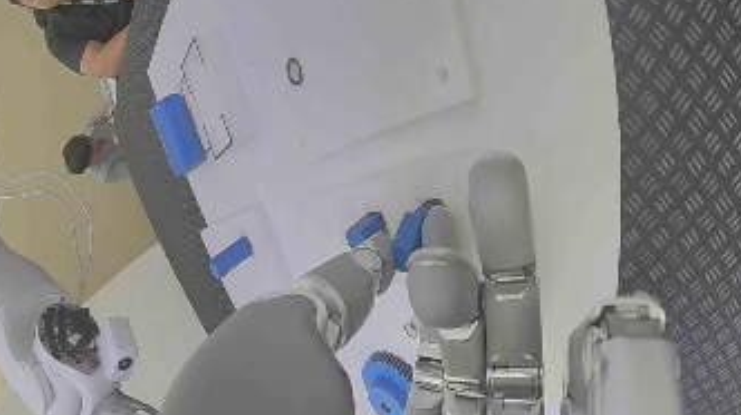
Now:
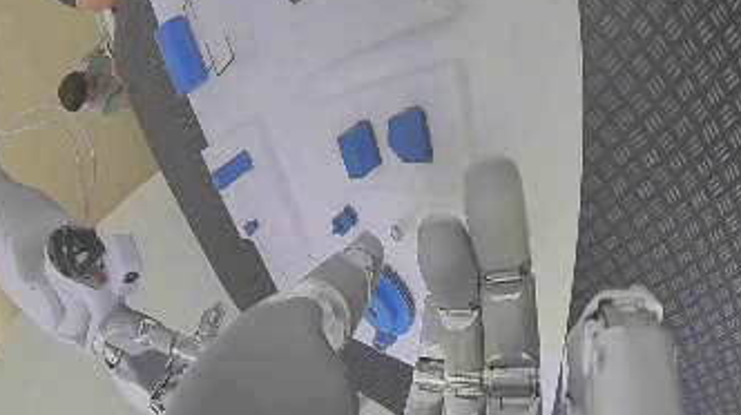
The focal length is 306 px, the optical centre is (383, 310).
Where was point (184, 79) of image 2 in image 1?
[181, 160]
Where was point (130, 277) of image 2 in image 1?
[124, 364]
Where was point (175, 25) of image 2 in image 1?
[172, 103]
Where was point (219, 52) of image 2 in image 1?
[217, 135]
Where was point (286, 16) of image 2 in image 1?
[288, 99]
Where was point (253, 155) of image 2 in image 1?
[254, 241]
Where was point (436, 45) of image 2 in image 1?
[455, 131]
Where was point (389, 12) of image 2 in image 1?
[403, 95]
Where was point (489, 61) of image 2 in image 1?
[515, 147]
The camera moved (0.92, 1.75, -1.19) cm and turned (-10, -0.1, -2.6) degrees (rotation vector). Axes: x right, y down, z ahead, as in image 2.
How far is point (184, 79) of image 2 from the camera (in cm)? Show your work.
In image 1: (181, 160)
Lens distortion: too large to triangulate
Estimated depth ≈ 21.0 cm
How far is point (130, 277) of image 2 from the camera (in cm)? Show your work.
In image 1: (124, 364)
Lens distortion: too large to triangulate
Estimated depth ≈ 25.4 cm
